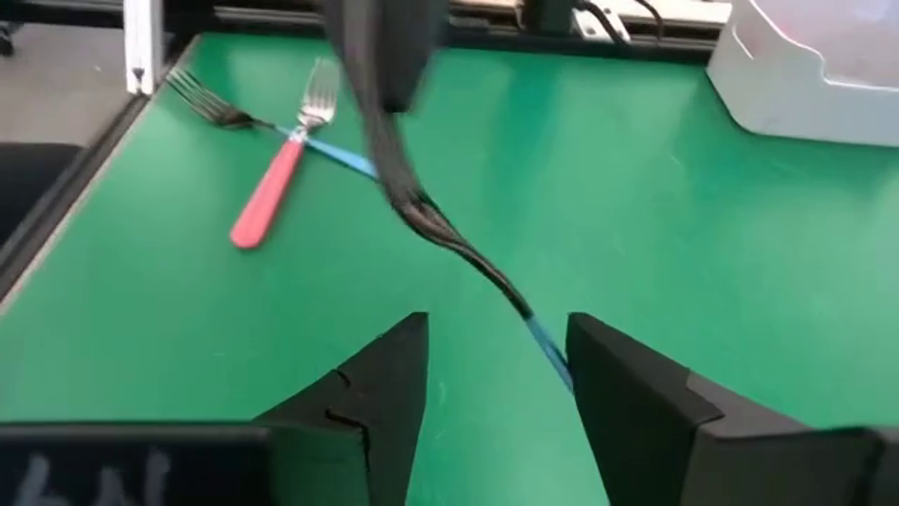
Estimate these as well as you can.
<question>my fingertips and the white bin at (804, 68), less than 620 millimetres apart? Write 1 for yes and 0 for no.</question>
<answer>1</answer>
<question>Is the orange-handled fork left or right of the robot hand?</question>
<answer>The orange-handled fork? left.</answer>
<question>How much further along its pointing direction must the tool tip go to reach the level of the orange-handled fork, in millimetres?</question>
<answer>Around 335 millimetres forward.</answer>
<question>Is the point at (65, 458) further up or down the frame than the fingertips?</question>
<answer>In the frame, the point at (65, 458) appears further down.</answer>
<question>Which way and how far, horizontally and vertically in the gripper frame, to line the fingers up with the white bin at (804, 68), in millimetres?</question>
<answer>Shift 269 millimetres right and 69 millimetres up.</answer>
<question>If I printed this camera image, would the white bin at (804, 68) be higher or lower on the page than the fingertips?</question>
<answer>In the camera image, the white bin at (804, 68) appears higher than the fingertips.</answer>
